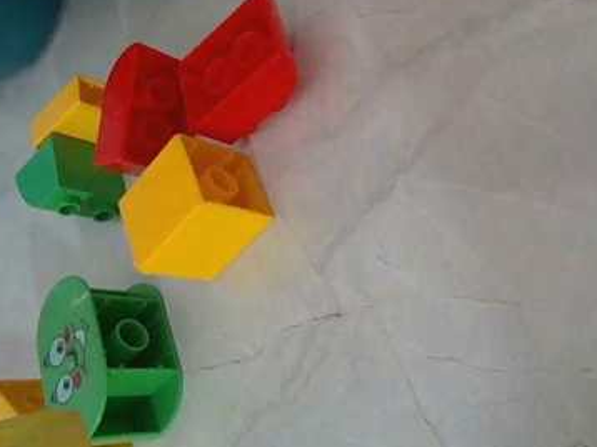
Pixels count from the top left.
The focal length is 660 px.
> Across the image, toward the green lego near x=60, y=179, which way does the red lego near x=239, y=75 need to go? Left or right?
left
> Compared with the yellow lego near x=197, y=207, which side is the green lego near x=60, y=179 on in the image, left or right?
left
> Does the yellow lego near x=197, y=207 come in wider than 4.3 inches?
nope
